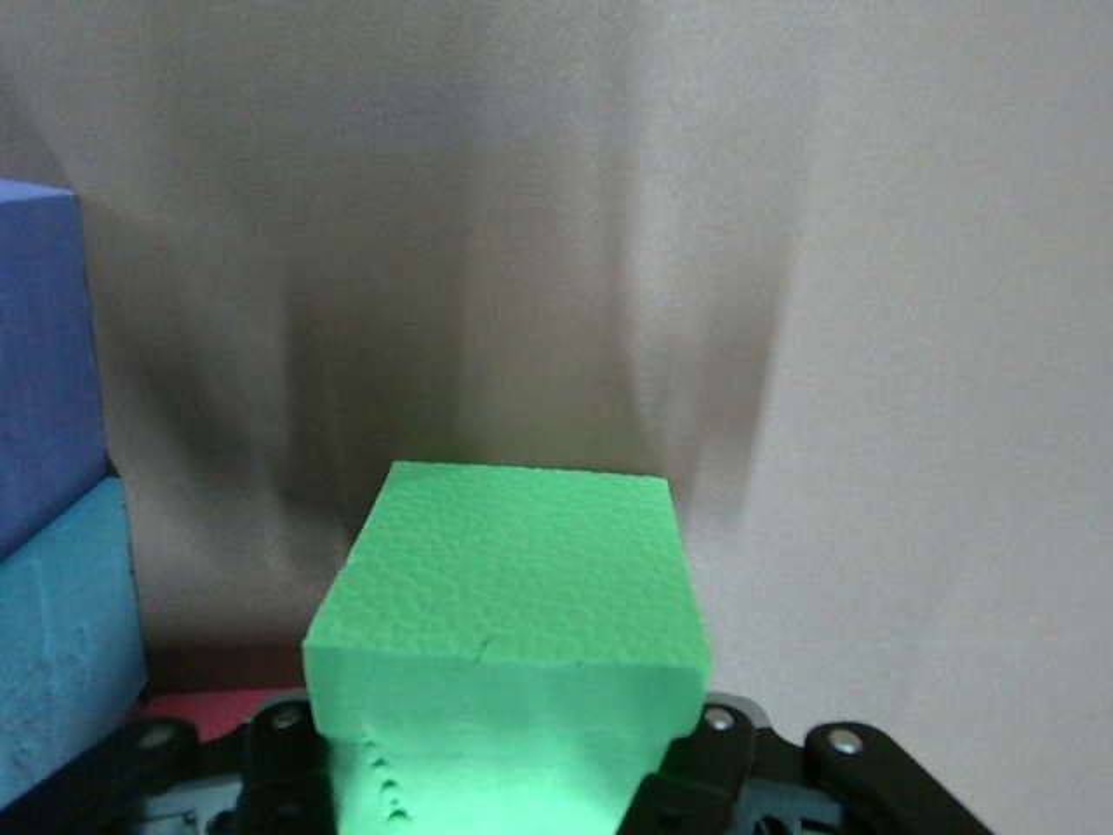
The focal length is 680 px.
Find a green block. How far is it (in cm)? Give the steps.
Position in the image: (508, 660)
Endpoints: (303, 648), (706, 648)
Size in the image = 706 - 303 = 403 px
Real size ≈ 5.9 cm
Depth = focal length × real size / size in the image = 680 × 5.9 / 403 = 10.0 cm
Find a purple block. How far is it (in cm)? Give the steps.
Position in the image: (53, 425)
Endpoints: (53, 188), (53, 519)
Size in the image = 519 - 188 = 331 px
Real size ≈ 6.2 cm
Depth = focal length × real size / size in the image = 680 × 6.2 / 331 = 12.7 cm
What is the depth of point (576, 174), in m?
0.126
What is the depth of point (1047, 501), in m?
0.159
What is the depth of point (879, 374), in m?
0.145
